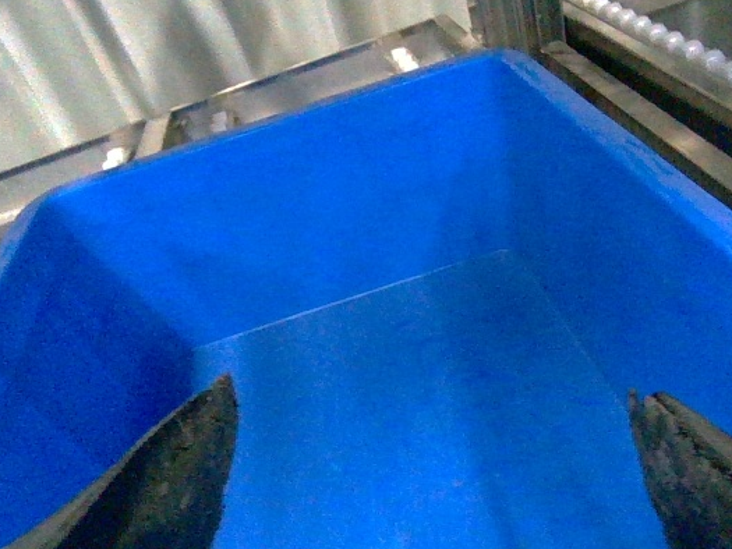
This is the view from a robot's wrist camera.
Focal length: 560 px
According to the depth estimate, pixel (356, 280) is 18.1 inches from the camera.
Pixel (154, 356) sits 17.1 inches from the camera.
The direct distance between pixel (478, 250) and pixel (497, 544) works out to 9.1 inches.
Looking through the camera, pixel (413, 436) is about 13.8 inches away.
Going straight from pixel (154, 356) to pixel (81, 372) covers 3.4 inches.
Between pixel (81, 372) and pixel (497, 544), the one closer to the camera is pixel (497, 544).
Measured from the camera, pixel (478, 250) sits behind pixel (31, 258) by 4.2 inches.
